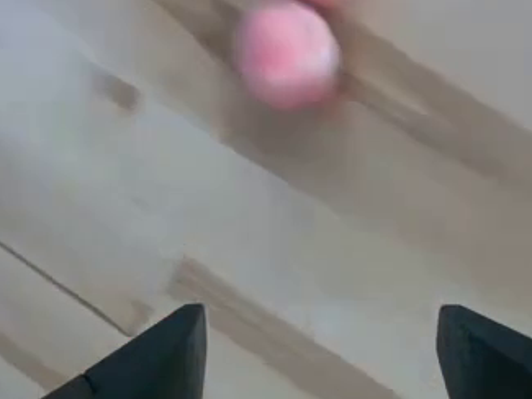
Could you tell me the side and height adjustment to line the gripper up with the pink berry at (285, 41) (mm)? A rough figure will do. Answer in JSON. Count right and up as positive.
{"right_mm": -11, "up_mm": 54}
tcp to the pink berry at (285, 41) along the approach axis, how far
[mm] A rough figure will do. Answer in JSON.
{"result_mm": 75}
